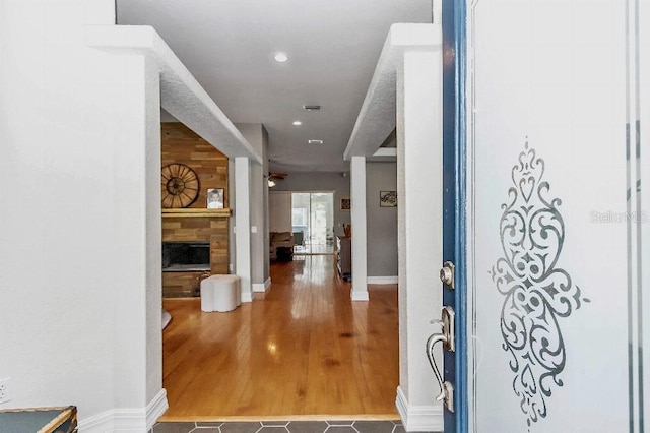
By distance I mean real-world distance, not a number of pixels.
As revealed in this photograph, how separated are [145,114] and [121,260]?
866 millimetres

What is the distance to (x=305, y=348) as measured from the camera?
3295mm

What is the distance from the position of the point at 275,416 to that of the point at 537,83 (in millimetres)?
2216

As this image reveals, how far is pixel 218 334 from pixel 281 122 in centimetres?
334

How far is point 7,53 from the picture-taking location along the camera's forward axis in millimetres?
1642

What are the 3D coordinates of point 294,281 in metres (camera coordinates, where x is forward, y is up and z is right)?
(7.08, -1.33, -0.64)

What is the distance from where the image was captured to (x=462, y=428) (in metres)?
0.83

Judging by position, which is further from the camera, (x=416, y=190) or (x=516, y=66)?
(x=416, y=190)

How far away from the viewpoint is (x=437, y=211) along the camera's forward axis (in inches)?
80.5

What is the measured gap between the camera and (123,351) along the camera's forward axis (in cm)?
196

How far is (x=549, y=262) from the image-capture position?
0.64 m

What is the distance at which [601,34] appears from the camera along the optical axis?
514mm

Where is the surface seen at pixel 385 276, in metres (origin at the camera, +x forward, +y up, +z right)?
(6.58, -1.16, 1.16)

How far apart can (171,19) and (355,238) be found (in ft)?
11.9

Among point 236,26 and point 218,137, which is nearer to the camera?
point 236,26

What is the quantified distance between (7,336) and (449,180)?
2.10 meters

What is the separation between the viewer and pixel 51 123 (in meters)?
1.76

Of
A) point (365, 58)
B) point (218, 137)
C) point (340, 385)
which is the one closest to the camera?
point (340, 385)

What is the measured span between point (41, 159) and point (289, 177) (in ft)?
31.7

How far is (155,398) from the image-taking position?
2.06 m

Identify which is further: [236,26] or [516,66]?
[236,26]

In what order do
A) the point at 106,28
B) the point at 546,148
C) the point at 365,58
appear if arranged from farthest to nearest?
the point at 365,58 → the point at 106,28 → the point at 546,148

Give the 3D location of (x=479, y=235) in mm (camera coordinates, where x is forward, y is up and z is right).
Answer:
(811, -44, 366)
